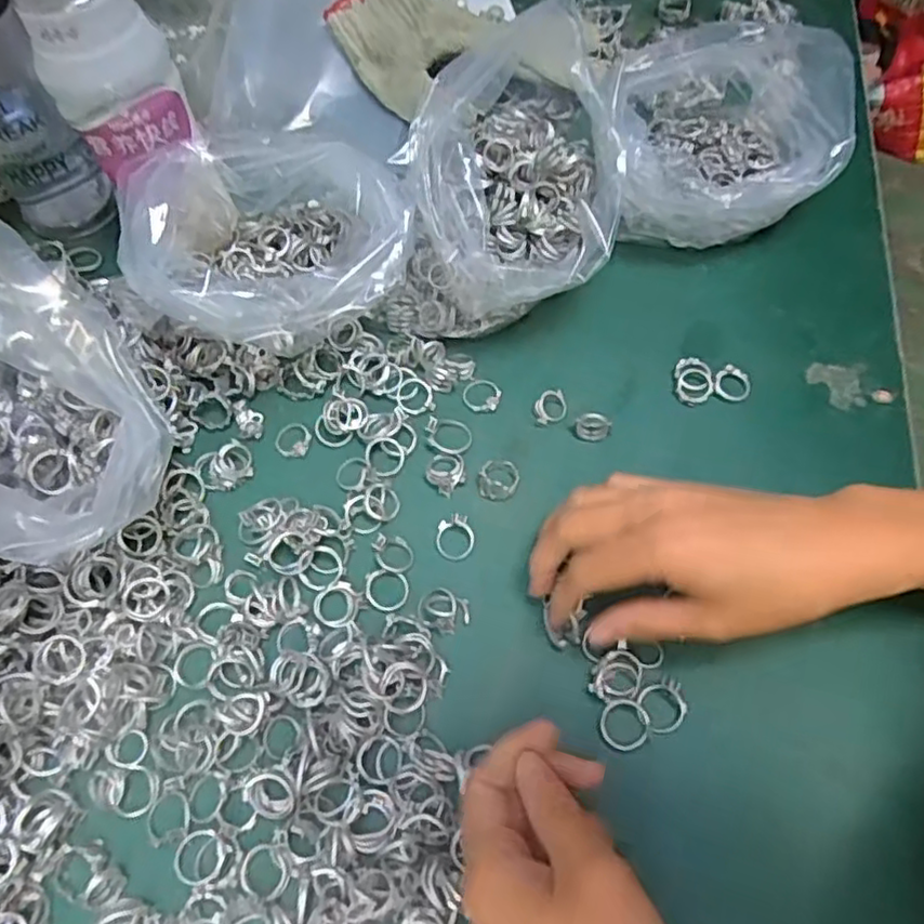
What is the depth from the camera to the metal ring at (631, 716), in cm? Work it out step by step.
Edge pixels: (625, 697), (625, 753)
True size across the view ~ 2.5 cm
Size in pixels = 753 - 697 = 56 px
Focal length ~ 720 px
Distance from the camera = focal length * true size / size in pixels = 720 * 2.5 / 56 = 32.1 cm
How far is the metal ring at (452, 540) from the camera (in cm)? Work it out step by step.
Edge pixels: (455, 514), (455, 561)
True size across the view ~ 2.5 cm
Size in pixels = 561 - 514 = 47 px
Distance from the camera = focal length * true size / size in pixels = 720 * 2.5 / 47 = 38.3 cm
